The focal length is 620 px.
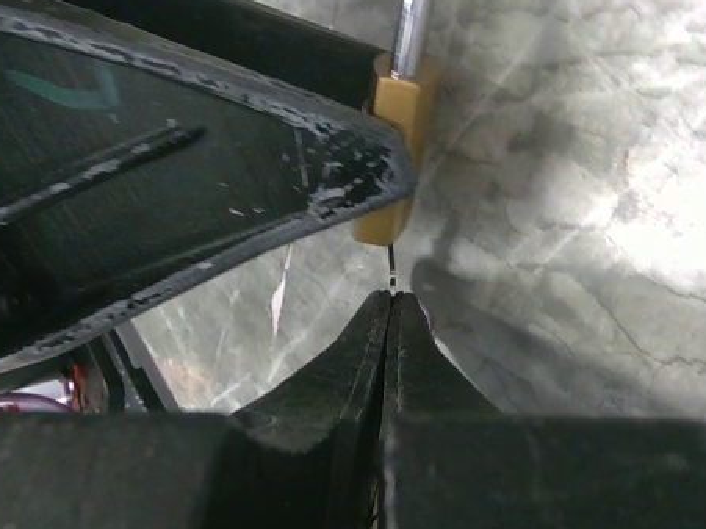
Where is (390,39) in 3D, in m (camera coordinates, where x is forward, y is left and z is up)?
(0.149, -0.009, 0.056)

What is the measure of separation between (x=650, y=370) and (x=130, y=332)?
1.084ft

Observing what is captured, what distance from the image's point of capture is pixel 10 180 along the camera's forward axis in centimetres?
10.8

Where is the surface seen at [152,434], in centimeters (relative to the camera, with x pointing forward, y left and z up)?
(3.5, 1.1, -0.9)

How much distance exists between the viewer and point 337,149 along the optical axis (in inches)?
3.98

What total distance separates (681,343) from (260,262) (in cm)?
15.5

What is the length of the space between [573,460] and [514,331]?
0.336 ft

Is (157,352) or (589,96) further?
(157,352)

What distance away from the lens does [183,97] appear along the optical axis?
0.100 meters

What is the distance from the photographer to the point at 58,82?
100 mm

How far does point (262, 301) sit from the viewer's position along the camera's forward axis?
0.230 m

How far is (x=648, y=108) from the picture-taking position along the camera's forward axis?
98 mm

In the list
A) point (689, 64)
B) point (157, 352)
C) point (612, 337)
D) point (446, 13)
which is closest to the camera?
point (689, 64)

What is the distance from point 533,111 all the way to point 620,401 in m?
0.058

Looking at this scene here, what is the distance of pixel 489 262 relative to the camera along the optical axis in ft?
0.442

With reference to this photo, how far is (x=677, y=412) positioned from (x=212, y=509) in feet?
0.312

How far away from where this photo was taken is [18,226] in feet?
0.367

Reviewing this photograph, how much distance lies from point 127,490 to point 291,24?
4.59 inches

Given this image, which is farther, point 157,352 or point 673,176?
point 157,352

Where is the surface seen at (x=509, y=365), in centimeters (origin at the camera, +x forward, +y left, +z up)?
(13.5, -3.5, -2.2)

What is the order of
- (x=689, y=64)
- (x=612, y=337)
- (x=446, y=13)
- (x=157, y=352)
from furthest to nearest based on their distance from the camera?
1. (x=157, y=352)
2. (x=446, y=13)
3. (x=612, y=337)
4. (x=689, y=64)

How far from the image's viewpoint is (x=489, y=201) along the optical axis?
0.432 feet

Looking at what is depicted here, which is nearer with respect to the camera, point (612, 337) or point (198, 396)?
point (612, 337)
